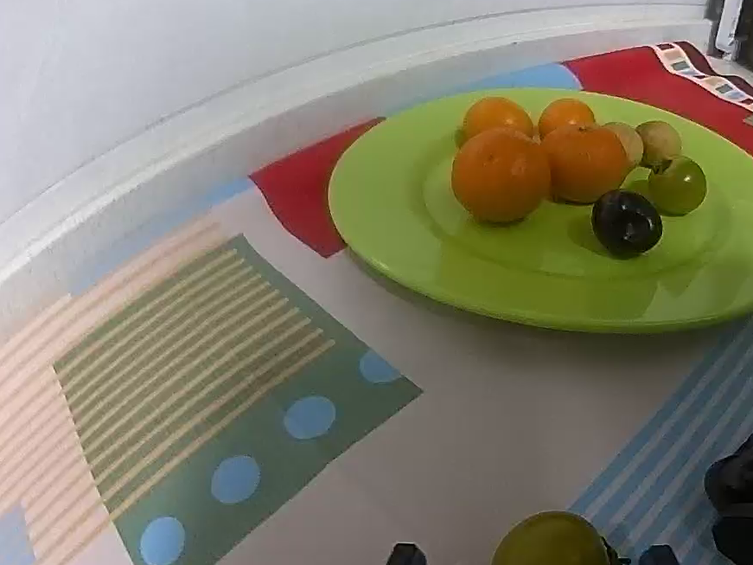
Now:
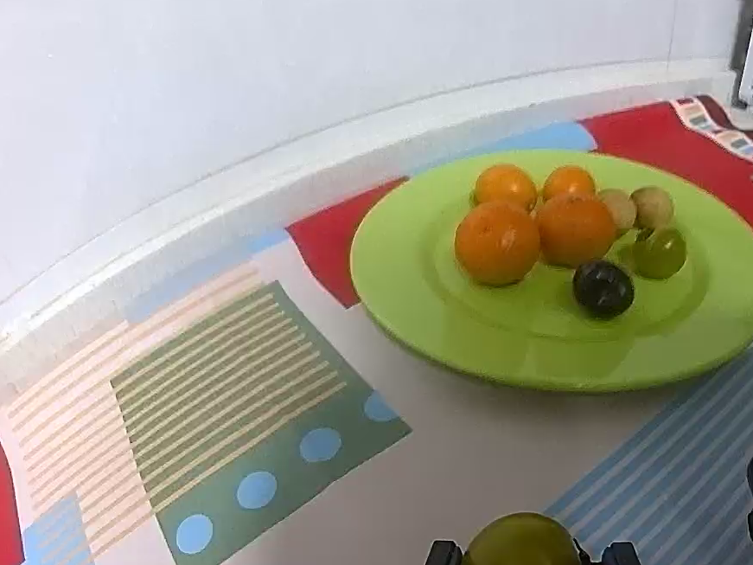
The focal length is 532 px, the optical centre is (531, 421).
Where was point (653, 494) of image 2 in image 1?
[715, 449]
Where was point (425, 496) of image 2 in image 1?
[450, 470]
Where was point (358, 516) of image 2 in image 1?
[368, 501]
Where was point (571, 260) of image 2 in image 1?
[582, 195]
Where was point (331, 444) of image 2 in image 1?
[324, 415]
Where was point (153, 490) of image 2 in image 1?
[108, 491]
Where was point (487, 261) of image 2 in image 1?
[494, 193]
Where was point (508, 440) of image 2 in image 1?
[542, 396]
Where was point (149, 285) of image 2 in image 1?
[95, 251]
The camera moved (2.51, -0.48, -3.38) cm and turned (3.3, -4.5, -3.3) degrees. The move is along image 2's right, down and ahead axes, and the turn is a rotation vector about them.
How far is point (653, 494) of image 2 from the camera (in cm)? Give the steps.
In image 1: (715, 449)
Lens distortion: too large to triangulate
Depth ~ 18.7 cm
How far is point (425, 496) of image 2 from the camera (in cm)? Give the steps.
In image 1: (450, 470)
Lens distortion: small
With the camera's turn undone = (450, 470) rotated by (-3.3, 4.5, 3.3) degrees = (488, 497)
Parallax in x = 488 - 425 = 63 px
Pixels from centre = 488 - 531 = -43 px
Depth = (focal length * move right - pixels from centre * move ahead) / parallax = (532 * 2.51 - (-43) * (-3.38)) / 63 = (1335.32 - 145.34) / 63 = 1189.98 / 63 = 18.9 cm
